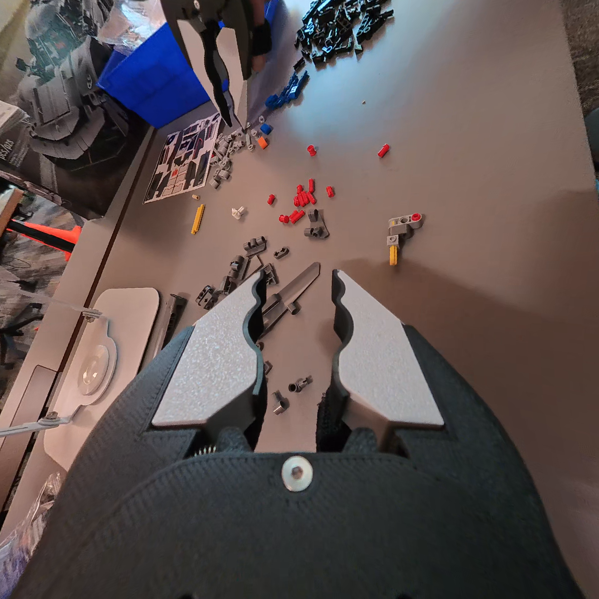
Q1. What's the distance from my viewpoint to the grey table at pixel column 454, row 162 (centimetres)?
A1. ~18.9 centimetres

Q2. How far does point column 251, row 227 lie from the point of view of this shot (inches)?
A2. ~10.9 inches

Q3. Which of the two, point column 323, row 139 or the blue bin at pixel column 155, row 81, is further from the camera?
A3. the blue bin at pixel column 155, row 81

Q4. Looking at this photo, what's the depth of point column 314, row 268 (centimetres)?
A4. ~21.8 centimetres

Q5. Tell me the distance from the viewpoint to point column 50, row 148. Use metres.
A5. ~0.425 metres

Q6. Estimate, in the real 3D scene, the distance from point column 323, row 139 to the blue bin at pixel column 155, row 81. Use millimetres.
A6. ~349 millimetres

